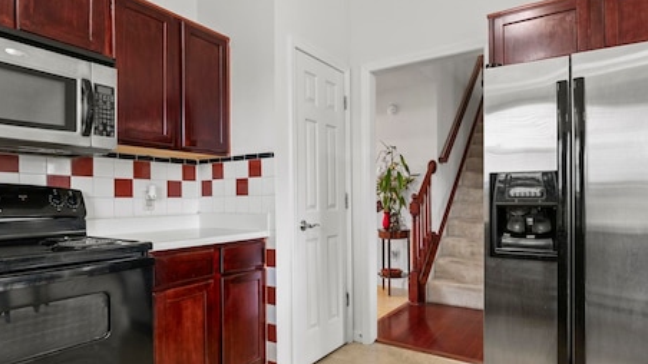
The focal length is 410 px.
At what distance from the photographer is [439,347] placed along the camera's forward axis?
9.42 feet

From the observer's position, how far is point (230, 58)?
2.64 metres

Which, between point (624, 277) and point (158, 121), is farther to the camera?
point (158, 121)

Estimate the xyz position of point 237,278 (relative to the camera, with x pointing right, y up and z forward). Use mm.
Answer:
(-477, -536, 2228)

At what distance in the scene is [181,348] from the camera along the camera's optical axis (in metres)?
1.91

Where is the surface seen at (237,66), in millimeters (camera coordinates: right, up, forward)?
(-546, 725, 2606)

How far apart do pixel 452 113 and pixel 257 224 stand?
3.74m

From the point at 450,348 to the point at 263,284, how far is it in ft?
4.79

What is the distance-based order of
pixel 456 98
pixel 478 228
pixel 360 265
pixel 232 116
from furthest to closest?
pixel 456 98 → pixel 478 228 → pixel 360 265 → pixel 232 116

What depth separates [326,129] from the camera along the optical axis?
2857 millimetres

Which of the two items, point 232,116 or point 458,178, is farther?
point 458,178

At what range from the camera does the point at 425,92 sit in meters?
5.17

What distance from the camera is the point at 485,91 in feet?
5.95

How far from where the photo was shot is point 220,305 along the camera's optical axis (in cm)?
212

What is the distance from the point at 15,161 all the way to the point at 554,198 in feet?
7.94

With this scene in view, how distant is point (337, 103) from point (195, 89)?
104 centimetres

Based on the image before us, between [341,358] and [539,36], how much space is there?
7.46 feet

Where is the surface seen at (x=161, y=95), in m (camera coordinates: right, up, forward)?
(-0.88, 0.47, 2.23)

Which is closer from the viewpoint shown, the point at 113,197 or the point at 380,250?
the point at 113,197

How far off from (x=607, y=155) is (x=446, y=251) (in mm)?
3024

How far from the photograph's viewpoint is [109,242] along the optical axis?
5.43 ft

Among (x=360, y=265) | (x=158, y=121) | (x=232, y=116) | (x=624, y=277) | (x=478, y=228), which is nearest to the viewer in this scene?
(x=624, y=277)

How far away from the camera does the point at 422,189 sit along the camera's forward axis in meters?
4.59
